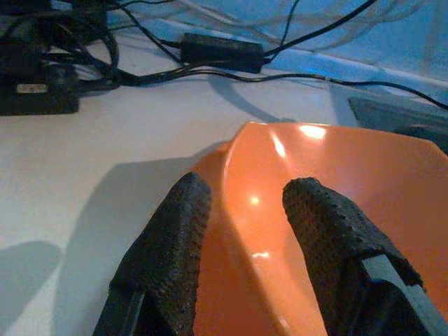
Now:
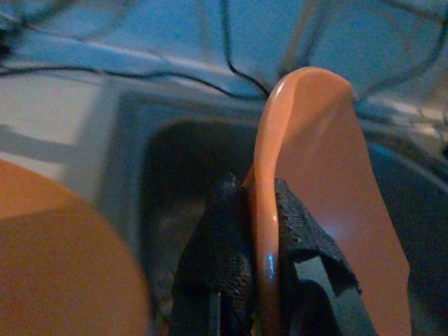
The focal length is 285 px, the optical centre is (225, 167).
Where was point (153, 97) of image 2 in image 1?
[374, 104]
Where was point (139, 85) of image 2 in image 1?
[359, 92]
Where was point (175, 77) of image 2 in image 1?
[384, 86]
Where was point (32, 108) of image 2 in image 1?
[292, 106]
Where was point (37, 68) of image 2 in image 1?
[282, 74]
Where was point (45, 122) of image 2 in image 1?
[306, 118]
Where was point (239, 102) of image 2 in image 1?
out of view
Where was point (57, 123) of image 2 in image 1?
[314, 119]
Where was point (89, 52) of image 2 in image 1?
[317, 61]
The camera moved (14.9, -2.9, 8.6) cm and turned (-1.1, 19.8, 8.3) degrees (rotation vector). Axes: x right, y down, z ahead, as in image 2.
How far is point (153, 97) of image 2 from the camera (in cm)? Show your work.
Same point in image 1: (374, 104)
Lens distortion: small
Corrected for the turn = (374, 104) rotated by (1.1, -19.8, -8.3) degrees = (255, 93)
Shift in x = 255 − 153 = 102 px
Pixels from centre = 255 − 225 = 30 px
Depth = (focal length × move right − pixels from centre × move ahead) / shift = (285 × 14.9 − 30 × 8.6) / 102 = (4246.5 − 258) / 102 = 3988.5 / 102 = 39.1 cm
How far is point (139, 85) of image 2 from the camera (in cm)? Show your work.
Same point in image 1: (359, 92)
Lens distortion: small
Corrected for the turn = (359, 92) rotated by (1.1, -19.8, -8.3) degrees = (241, 82)
Shift in x = 241 − 139 = 102 px
Pixels from centre = 241 − 225 = 16 px
Depth = (focal length × move right − pixels from centre × move ahead) / shift = (285 × 14.9 − 16 × 8.6) / 102 = (4246.5 − 137.6) / 102 = 4108.9 / 102 = 40.3 cm
